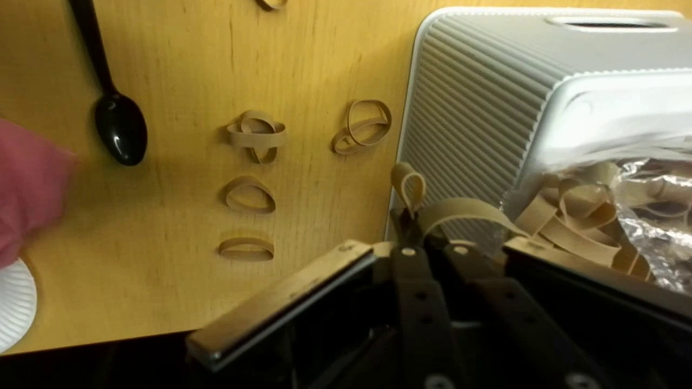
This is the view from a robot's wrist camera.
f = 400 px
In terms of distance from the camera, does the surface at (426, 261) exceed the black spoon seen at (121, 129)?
no
